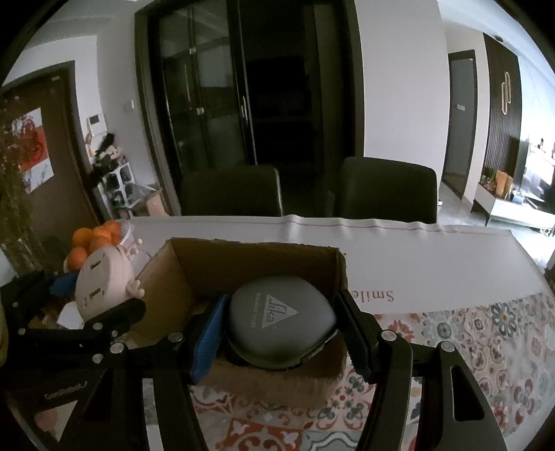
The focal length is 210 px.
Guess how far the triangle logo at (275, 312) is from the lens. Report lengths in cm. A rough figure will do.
10 centimeters
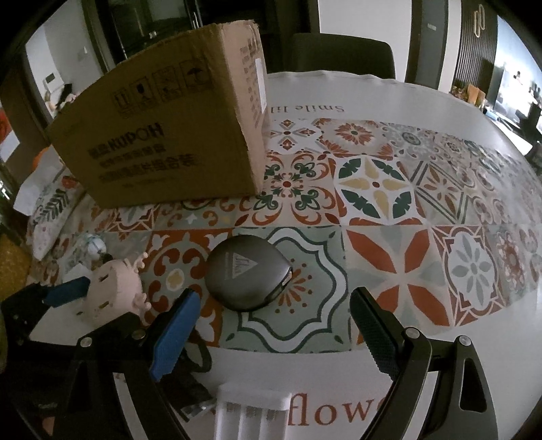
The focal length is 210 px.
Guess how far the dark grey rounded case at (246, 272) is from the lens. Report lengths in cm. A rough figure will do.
13 centimeters
